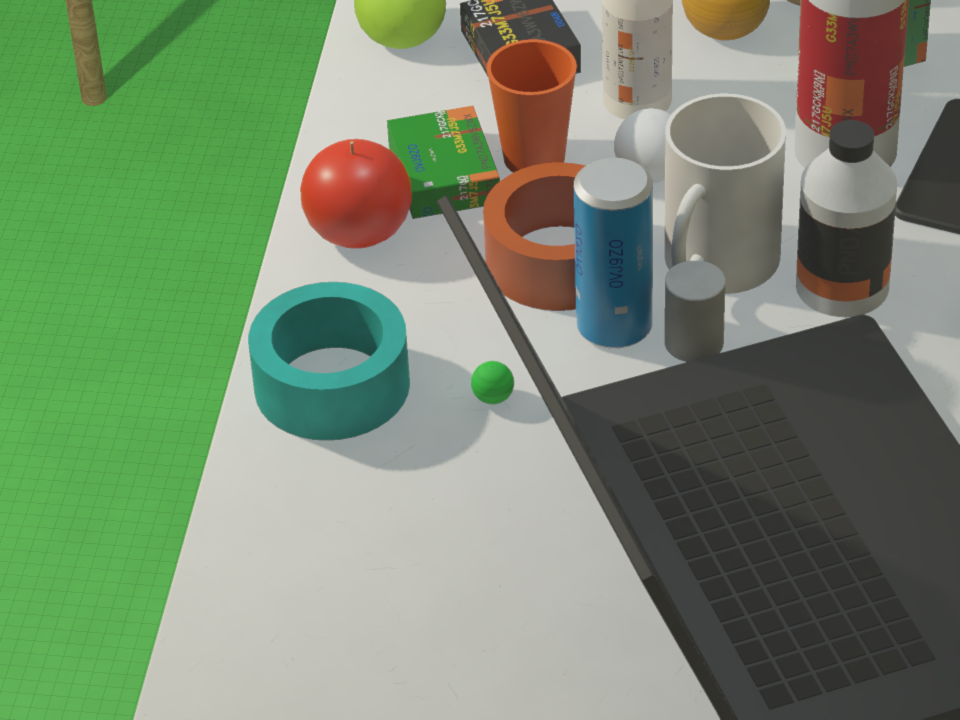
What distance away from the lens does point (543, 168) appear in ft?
7.05

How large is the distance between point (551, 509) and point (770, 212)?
10.91 inches

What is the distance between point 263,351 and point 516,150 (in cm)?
29.0

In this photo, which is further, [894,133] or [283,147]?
[283,147]

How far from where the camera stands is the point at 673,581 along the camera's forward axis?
190.3 centimetres

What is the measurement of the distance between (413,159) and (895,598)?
0.53 m

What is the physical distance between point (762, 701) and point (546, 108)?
0.53m

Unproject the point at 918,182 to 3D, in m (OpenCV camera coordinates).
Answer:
(0.319, -0.129, 2.184)

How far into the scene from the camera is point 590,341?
6.817ft

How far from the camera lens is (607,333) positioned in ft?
6.78

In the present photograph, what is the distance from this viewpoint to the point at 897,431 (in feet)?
6.54

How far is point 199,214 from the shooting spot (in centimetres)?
314.4

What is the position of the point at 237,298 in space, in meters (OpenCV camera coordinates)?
(-0.246, -0.062, 3.046)

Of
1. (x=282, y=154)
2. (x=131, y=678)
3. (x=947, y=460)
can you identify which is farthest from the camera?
(x=282, y=154)

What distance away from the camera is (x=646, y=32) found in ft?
7.23

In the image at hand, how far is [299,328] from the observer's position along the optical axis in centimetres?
206.8

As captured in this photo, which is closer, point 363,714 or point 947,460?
point 363,714

